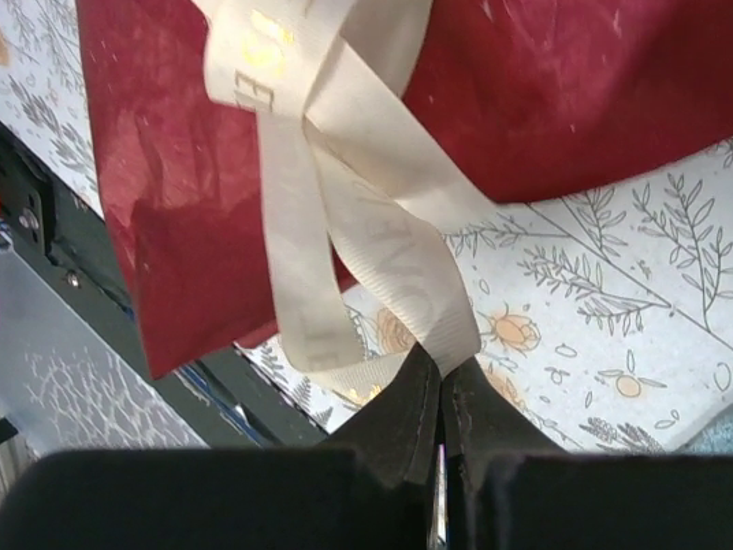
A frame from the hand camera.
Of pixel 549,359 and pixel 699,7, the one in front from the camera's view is pixel 699,7.
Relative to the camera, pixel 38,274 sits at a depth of 50.1 centimetres.
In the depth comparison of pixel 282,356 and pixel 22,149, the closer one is pixel 282,356.
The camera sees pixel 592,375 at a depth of 21.3 centimetres.
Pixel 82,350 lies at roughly 52.4 centimetres from the camera.
